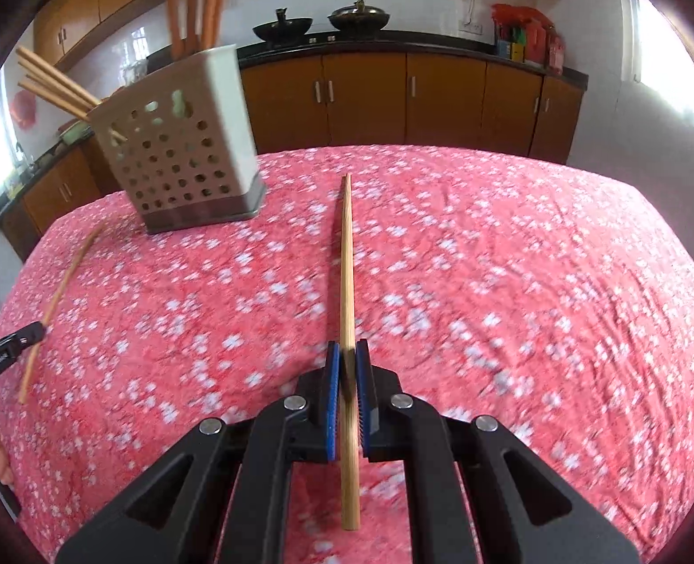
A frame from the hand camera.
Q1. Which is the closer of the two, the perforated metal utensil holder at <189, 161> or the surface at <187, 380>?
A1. The surface at <187, 380>

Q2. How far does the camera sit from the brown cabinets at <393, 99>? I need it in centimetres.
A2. 107.2 cm

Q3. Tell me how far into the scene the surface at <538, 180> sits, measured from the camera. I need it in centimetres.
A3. 25.9 cm

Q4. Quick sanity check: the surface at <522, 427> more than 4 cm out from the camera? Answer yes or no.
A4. Yes

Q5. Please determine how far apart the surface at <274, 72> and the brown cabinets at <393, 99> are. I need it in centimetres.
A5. 56.5 cm

